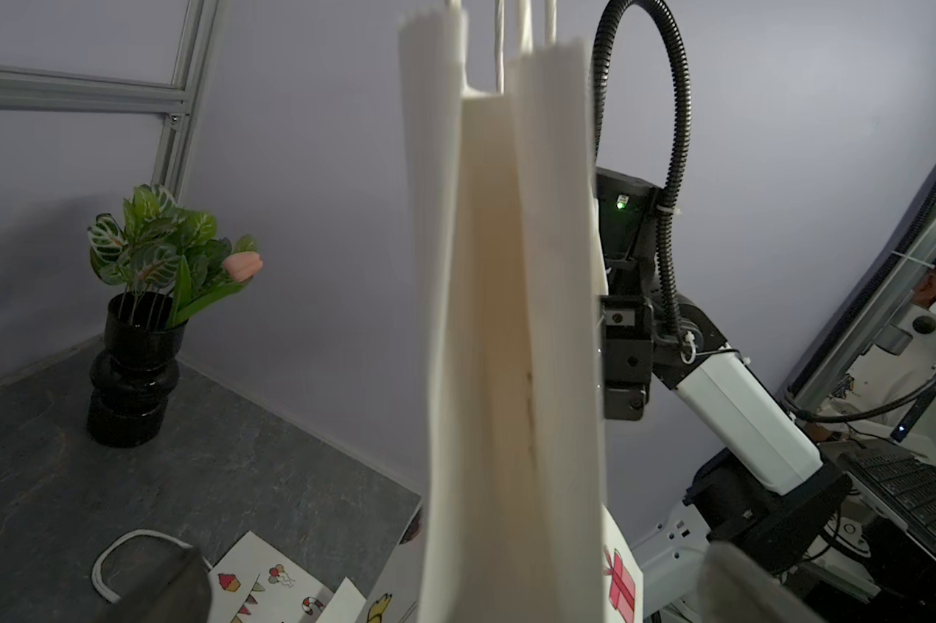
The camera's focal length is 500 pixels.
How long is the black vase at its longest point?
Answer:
197 mm
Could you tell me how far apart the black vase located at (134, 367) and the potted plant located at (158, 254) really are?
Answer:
142 mm
